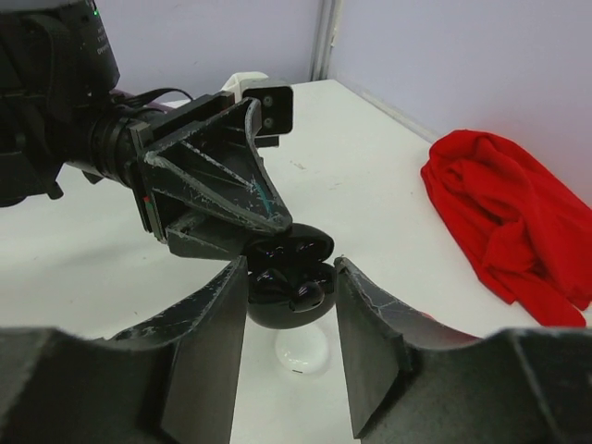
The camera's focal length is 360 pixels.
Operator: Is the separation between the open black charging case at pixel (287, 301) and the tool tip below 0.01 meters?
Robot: no
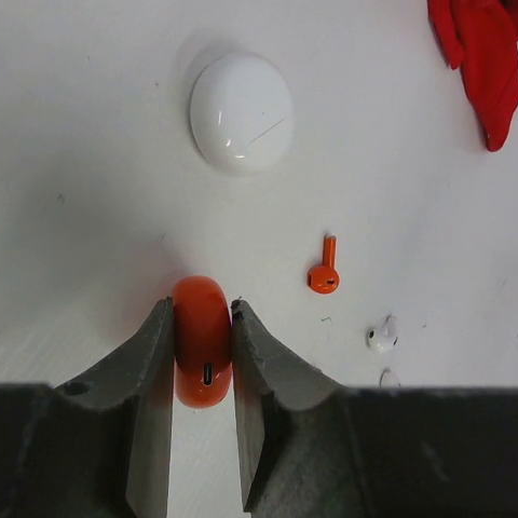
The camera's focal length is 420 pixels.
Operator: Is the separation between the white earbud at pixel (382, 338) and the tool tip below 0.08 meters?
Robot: no
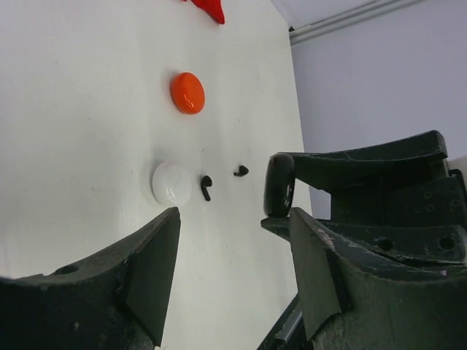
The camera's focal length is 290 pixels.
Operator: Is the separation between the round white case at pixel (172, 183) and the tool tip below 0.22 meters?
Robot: yes
